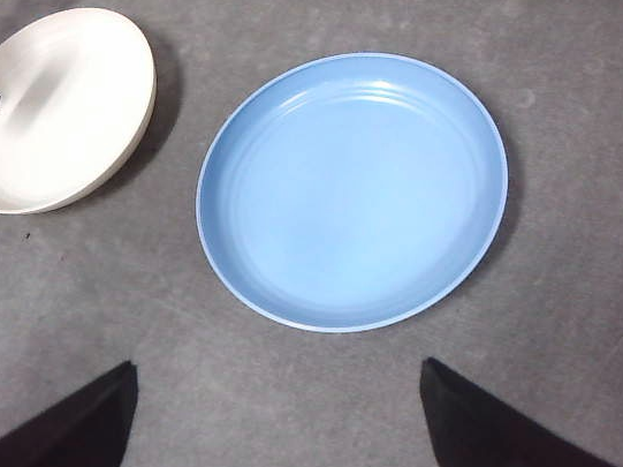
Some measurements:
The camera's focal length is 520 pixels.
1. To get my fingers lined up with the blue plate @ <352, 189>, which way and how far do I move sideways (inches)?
The left-right offset of the blue plate @ <352, 189> with respect to the end effector is 2.0 inches right.
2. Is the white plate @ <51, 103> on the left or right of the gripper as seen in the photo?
Aligning the TCP with the white plate @ <51, 103> requires a shift to the left.
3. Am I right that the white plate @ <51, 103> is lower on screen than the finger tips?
No.
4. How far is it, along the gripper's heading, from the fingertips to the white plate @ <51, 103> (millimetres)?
Looking down the gripper's axis, the fingertips are behind the white plate @ <51, 103> by 374 millimetres.
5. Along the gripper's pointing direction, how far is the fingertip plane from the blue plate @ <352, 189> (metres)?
Along where the gripper points, the separation between its tips and the blue plate @ <352, 189> is 0.243 metres.
